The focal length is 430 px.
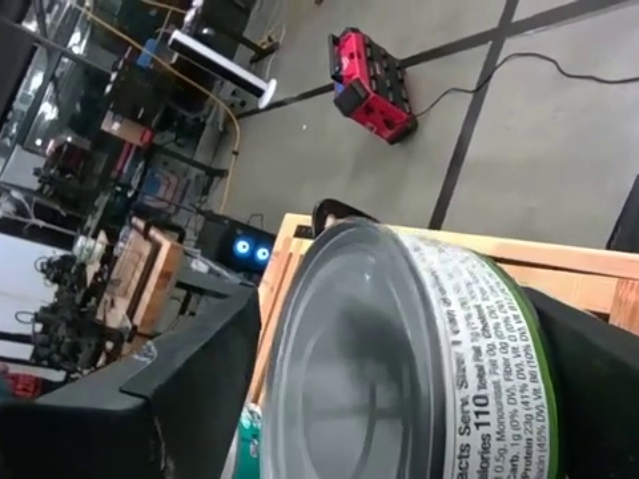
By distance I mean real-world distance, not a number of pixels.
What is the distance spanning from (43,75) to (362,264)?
4571 mm

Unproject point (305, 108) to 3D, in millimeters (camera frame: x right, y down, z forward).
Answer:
(-95, -947, 3144)

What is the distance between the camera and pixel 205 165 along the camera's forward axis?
14.978 feet

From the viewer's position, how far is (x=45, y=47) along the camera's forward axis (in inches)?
148.85

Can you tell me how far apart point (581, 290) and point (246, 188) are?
3515mm

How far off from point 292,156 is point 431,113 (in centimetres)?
134.0

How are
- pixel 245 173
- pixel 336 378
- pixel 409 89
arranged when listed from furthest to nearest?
1. pixel 245 173
2. pixel 409 89
3. pixel 336 378

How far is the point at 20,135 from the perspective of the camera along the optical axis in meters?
3.747

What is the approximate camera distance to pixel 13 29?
384.4cm

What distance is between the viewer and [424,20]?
223.3 centimetres

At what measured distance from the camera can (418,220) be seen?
69.37 inches

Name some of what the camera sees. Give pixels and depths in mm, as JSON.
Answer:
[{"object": "green-labelled tin", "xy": [382, 359], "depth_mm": 90}]

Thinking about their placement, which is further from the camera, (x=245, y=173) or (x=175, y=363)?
(x=245, y=173)

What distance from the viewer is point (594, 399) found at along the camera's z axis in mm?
72

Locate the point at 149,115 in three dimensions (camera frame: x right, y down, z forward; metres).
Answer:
(-1.457, -1.077, 3.854)

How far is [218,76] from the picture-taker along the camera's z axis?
3.714 meters

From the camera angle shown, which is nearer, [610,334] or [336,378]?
[610,334]

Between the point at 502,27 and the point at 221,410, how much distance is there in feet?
6.681
